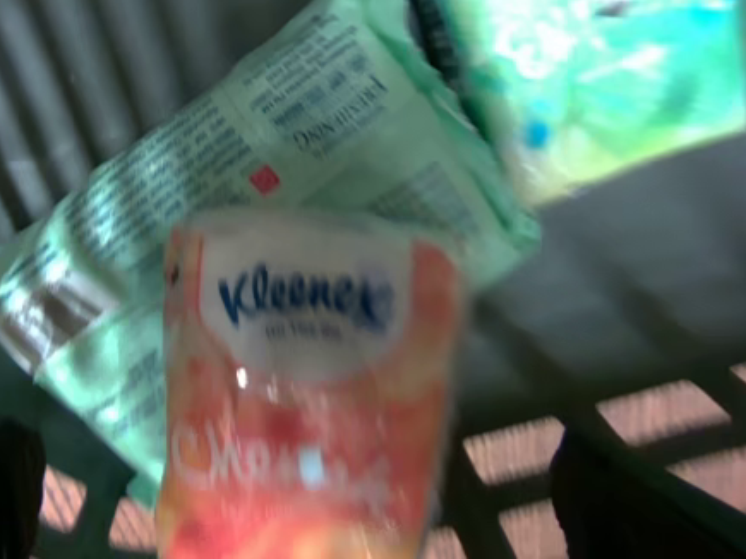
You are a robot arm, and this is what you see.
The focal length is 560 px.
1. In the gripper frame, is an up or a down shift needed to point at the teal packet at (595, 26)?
up
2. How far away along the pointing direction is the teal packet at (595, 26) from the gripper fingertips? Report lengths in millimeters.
40
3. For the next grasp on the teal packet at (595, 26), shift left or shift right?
right
